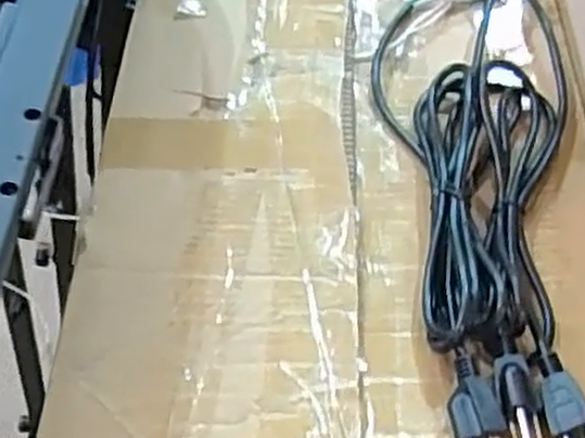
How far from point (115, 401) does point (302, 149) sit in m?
0.221

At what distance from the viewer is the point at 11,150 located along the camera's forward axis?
416mm

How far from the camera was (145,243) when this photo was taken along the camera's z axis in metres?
0.523

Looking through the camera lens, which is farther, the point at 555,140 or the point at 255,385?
the point at 555,140

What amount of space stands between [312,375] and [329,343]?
0.024 m

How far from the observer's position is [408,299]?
0.497m

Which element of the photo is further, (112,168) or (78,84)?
(78,84)

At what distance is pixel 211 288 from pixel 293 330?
5.8 cm

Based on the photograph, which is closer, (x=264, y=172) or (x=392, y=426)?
(x=392, y=426)

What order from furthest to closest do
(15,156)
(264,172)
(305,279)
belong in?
(264,172) → (305,279) → (15,156)

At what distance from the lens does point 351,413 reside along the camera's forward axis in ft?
1.448

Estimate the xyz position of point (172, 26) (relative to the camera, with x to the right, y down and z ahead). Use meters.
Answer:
(-0.091, -0.148, 0.663)

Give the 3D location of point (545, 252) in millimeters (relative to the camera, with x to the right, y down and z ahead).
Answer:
(163, 21, 515)

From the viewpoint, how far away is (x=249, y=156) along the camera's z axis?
1.879ft

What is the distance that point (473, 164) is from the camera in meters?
0.551

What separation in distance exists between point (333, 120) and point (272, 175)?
0.071m

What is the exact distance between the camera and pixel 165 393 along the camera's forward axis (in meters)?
0.448

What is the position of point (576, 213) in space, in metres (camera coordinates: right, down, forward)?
(0.189, -0.004, 0.529)

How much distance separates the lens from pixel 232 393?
452mm

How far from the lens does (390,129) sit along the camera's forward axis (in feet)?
1.968

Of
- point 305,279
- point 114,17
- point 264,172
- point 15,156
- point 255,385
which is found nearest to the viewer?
point 15,156

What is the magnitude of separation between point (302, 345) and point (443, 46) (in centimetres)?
29.8

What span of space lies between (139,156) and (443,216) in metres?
0.213
